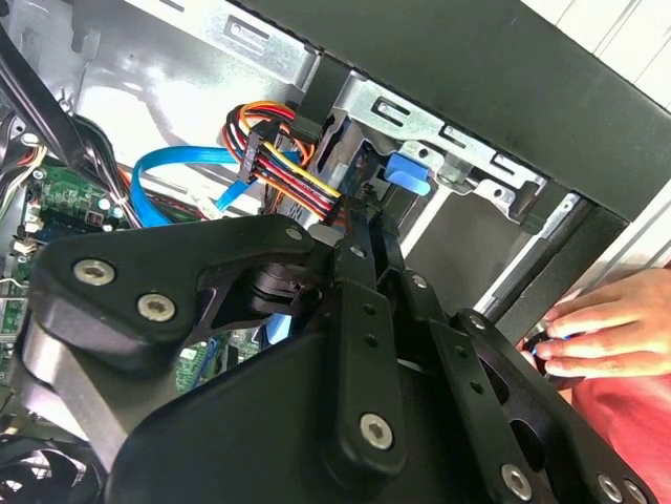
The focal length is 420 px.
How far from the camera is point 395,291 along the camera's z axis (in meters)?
0.124

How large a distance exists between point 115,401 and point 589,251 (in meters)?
0.166

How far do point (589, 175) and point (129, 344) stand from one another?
0.149 meters

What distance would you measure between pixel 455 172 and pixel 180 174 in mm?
216

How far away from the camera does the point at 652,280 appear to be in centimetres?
39.3

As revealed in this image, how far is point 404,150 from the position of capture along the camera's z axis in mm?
145

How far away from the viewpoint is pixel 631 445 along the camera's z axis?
47.7 centimetres

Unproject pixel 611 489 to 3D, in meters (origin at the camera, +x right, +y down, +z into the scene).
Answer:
(0.050, 0.043, 0.074)

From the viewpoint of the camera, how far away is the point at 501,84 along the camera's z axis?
123mm

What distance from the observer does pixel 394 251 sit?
0.458ft

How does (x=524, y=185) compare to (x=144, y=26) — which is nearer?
(x=524, y=185)

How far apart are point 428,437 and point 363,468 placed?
0.073ft

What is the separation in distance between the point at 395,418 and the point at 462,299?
0.143 m

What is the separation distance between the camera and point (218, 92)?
27.6cm

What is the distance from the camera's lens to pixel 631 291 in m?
0.382

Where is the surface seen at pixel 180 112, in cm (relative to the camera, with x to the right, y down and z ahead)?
(-10.3, -9.3, 28.0)

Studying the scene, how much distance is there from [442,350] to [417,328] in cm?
1.4

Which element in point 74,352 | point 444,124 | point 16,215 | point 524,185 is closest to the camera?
point 74,352

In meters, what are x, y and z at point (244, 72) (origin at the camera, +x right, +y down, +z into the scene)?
(-0.058, -0.116, 0.272)

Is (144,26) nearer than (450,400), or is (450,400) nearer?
(450,400)

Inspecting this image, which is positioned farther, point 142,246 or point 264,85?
point 264,85

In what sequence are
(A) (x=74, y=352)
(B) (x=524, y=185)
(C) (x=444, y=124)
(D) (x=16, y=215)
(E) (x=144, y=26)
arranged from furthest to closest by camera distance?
1. (D) (x=16, y=215)
2. (E) (x=144, y=26)
3. (B) (x=524, y=185)
4. (C) (x=444, y=124)
5. (A) (x=74, y=352)

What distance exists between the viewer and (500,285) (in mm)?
173
